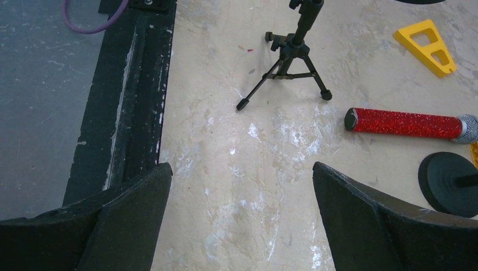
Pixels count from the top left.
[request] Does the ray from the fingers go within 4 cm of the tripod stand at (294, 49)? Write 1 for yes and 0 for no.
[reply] 0
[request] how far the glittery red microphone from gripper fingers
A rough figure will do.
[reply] ~31 cm
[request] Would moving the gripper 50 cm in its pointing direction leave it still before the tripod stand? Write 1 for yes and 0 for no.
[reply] 0
